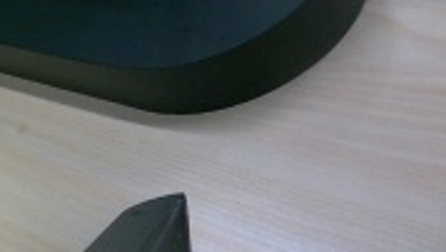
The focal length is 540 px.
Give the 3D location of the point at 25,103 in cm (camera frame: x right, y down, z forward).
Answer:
(-9.8, -1.0, 29.9)

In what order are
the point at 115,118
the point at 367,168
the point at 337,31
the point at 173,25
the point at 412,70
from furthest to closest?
the point at 173,25, the point at 115,118, the point at 337,31, the point at 412,70, the point at 367,168

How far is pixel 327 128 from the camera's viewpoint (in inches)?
8.39

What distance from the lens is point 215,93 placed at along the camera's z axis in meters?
0.235

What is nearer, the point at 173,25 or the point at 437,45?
the point at 437,45

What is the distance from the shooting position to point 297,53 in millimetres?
230

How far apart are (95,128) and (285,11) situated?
10.4cm

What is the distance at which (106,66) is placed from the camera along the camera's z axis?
244mm

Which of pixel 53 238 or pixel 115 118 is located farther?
pixel 115 118

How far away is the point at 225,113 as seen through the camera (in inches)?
9.46

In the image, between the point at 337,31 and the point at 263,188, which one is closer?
the point at 263,188

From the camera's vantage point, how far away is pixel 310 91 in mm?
229

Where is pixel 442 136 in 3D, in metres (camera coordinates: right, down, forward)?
(0.080, 0.003, 0.190)

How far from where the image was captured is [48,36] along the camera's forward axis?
13.03 inches

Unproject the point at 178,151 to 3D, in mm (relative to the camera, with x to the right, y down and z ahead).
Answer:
(-18, 11, 237)

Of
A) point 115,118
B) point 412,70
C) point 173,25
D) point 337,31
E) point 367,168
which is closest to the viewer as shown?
point 367,168

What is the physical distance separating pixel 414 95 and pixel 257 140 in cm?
6.5

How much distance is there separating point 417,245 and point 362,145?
47mm

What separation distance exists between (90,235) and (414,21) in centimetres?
16.3

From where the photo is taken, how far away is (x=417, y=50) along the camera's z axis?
0.722 ft

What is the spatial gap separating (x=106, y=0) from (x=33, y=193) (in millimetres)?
125

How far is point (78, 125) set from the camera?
0.272m

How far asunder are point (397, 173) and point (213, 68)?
85 mm
